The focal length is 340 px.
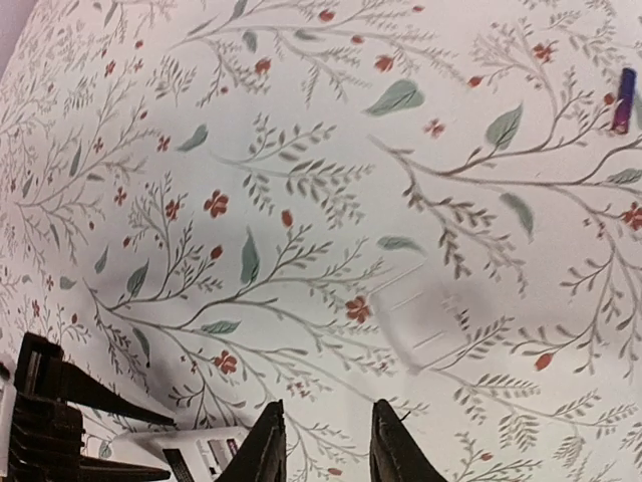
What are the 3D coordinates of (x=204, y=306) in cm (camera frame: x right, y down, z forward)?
(-7.2, 4.1, 19.8)

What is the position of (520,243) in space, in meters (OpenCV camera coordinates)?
(0.098, 0.002, 0.151)

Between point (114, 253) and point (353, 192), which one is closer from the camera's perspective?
point (353, 192)

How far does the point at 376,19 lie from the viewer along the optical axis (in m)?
0.180

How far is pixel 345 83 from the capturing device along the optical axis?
182 millimetres

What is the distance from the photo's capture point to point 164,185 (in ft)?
0.701

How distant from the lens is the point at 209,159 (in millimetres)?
204

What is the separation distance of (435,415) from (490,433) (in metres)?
0.033

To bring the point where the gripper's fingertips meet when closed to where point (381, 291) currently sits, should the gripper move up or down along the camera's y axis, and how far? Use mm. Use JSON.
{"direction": "up", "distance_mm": 26}

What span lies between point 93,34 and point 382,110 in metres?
0.334

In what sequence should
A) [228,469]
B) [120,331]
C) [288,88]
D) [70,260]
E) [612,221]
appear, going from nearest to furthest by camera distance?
[228,469] < [612,221] < [288,88] < [120,331] < [70,260]

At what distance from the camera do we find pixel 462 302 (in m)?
0.157

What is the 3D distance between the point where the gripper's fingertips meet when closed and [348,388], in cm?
8.2

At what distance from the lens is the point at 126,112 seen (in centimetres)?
23.3

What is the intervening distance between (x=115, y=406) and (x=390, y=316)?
16.1 cm

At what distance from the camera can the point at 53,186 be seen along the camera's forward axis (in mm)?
260

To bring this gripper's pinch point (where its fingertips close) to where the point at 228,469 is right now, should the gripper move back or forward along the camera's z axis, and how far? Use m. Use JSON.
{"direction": "back", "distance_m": 0.034}

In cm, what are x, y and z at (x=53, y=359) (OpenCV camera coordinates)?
(-15.1, 6.8, 14.3)

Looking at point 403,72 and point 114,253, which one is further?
point 114,253

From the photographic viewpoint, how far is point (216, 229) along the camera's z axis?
19.9 cm

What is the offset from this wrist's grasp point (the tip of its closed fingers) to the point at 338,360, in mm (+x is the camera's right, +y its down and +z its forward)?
(7, 12, 79)

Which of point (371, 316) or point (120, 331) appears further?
point (120, 331)

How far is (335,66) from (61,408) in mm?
211

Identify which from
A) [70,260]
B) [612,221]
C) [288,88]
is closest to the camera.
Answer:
[612,221]

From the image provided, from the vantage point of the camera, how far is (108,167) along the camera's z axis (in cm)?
23.4

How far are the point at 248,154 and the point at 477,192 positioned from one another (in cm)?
13.0

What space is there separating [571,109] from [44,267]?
0.434 meters
